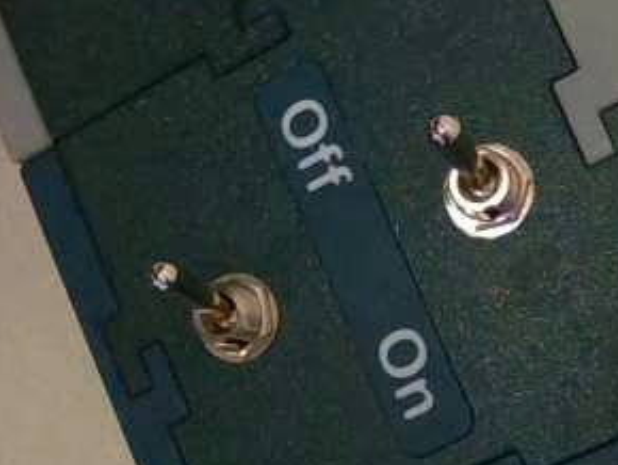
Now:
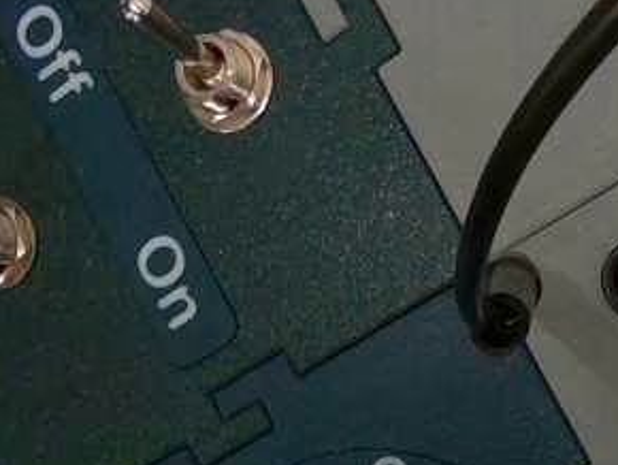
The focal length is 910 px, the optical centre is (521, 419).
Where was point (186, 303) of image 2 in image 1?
[424, 396]
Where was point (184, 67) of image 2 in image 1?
[458, 177]
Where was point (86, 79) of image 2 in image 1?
[345, 173]
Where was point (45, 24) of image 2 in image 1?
[311, 117]
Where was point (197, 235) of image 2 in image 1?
[441, 332]
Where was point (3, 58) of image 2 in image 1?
[265, 145]
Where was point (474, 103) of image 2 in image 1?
out of view
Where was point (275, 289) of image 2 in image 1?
[515, 391]
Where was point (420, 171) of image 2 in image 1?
out of view
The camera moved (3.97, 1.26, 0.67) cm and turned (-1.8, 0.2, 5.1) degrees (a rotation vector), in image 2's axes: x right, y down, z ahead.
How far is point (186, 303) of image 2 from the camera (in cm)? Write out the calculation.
In image 1: (424, 396)
Lens distortion: small
With the camera's turn undone = (424, 396) rotated by (1.8, -0.2, -5.1) degrees = (418, 376)
Disparity in x = 418 - 186 = 232 px
Pixels from centre = 418 - 521 = -103 px
Depth = (focal length · move right - pixels from centre · move ahead) / disparity = (910 · 3.97 - (-103) · 0.67) / 232 = (3612.7 - (-69.01)) / 232 = 3681.71 / 232 = 15.9 cm
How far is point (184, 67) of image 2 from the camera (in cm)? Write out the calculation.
In image 1: (458, 177)
Lens distortion: small
With the camera's turn undone = (458, 177) rotated by (1.8, -0.2, -5.1) degrees = (432, 153)
Disparity in x = 432 - 184 = 248 px
Pixels from centre = 432 - 521 = -89 px
Depth = (focal length · move right - pixels from centre · move ahead) / disparity = (910 · 3.97 - (-89) · 0.67) / 248 = (3612.7 - (-59.63)) / 248 = 3672.33 / 248 = 14.8 cm
